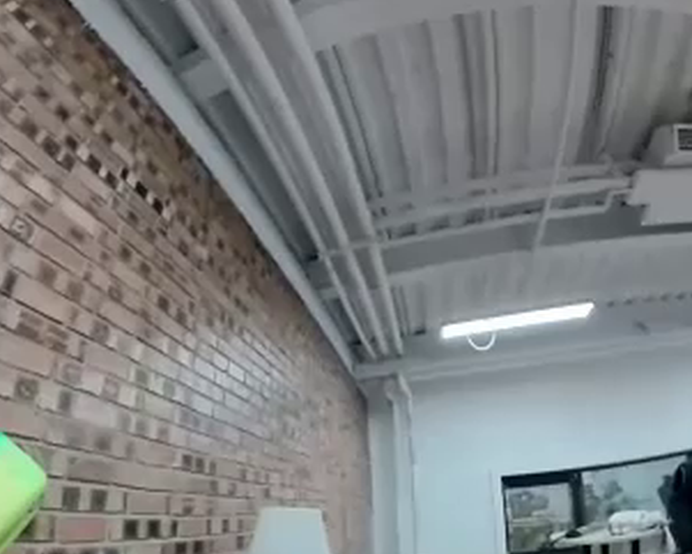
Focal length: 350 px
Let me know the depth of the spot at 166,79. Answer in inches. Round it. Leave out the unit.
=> 49
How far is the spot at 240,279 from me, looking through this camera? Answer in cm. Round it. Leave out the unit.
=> 143
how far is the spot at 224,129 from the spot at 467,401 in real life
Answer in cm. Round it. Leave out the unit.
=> 348
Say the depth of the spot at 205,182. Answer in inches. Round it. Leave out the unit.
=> 54
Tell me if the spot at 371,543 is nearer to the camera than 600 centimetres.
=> yep
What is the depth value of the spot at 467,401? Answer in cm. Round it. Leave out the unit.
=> 371
